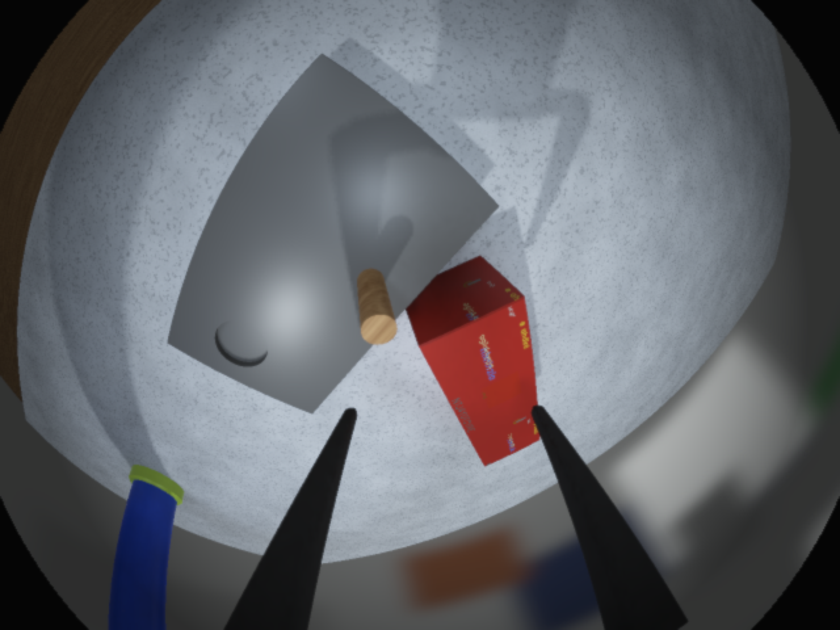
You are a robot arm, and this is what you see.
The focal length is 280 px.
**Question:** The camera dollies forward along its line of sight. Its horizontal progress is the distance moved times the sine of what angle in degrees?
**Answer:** About 35°.

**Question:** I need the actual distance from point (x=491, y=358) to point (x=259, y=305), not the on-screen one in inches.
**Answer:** About 5 inches.

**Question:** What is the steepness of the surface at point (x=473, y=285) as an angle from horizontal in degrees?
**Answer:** About 90°.

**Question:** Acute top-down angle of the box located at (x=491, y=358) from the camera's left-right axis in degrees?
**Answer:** About 69°.

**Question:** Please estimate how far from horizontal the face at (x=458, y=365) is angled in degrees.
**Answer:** About 0°.

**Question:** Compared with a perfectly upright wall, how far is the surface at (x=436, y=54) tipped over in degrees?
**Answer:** About 90°.

